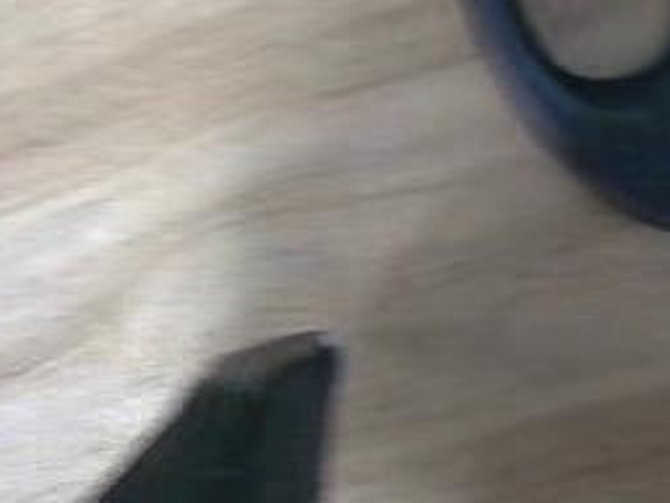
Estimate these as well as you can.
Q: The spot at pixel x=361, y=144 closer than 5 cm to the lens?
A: no
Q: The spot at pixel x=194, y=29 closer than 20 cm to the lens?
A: yes
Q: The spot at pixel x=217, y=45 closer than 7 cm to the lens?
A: no
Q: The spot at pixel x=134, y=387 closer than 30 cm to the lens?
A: yes
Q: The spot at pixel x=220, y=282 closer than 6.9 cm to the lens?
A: no
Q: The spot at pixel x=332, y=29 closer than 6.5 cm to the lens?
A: no
